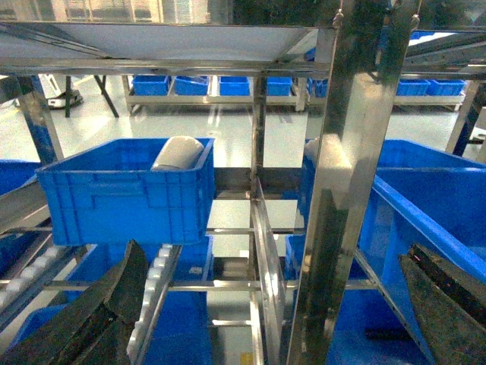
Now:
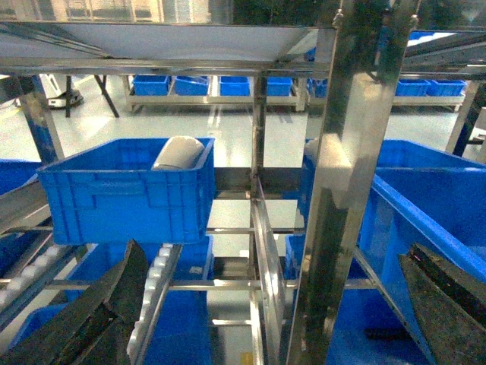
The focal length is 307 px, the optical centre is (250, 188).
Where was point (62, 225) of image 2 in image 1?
[61, 226]
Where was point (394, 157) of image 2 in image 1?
[394, 157]
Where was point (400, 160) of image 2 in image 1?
[400, 160]
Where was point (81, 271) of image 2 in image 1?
[81, 272]
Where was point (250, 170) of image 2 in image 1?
[250, 170]
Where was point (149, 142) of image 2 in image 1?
[149, 142]
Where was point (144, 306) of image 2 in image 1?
[144, 307]
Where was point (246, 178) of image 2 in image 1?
[246, 178]
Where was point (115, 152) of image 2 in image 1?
[114, 152]
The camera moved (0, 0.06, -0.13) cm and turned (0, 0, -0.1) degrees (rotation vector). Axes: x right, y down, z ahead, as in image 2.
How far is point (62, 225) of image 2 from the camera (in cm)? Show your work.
Match in image 1: (61, 226)
Lens distortion: small
With the camera's turn undone = (61, 226) rotated by (0, 0, 0.1) degrees = (61, 226)
Disparity in x = 61 - 62 = -1 px, too small to triangulate
Depth ≈ 62.6 cm
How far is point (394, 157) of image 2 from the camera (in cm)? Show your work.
Match in image 1: (394, 157)
Lens distortion: small
With the camera's turn undone = (394, 157) rotated by (0, 0, 0.1) degrees = (394, 157)
Disparity in x = 394 - 394 = 0 px, too small to triangulate
Depth ≈ 105.2 cm
